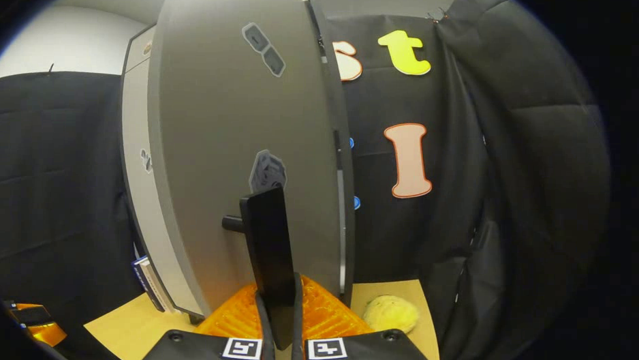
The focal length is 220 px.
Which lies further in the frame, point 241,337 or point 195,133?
point 195,133

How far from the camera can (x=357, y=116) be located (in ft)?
2.65

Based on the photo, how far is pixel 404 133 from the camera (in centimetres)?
80.1

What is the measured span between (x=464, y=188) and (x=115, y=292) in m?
1.82

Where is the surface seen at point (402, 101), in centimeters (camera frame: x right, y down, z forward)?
(34.1, -35.3, 79.2)

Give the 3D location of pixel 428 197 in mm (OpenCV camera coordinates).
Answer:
(448, 75, 826)

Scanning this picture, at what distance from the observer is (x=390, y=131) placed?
80.5 centimetres

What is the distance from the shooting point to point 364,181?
2.731 feet

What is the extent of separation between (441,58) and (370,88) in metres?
0.43

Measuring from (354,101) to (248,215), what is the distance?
32.11 inches

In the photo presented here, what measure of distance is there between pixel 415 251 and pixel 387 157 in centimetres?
47.6

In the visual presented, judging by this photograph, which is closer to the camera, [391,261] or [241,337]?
[241,337]

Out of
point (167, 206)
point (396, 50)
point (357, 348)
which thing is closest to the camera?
point (357, 348)

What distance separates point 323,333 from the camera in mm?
73

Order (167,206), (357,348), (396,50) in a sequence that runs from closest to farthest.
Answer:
(357,348)
(167,206)
(396,50)

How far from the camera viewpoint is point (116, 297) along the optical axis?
2.094ft

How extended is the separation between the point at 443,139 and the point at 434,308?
34.86 inches

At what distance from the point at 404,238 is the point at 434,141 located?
46.6 cm

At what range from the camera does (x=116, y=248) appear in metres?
0.69

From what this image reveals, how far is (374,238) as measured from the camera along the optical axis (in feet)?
2.82

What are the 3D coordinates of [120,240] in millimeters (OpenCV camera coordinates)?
(-972, 341, 724)

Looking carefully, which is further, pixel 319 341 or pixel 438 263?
pixel 438 263

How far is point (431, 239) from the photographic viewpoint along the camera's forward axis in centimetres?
84.7
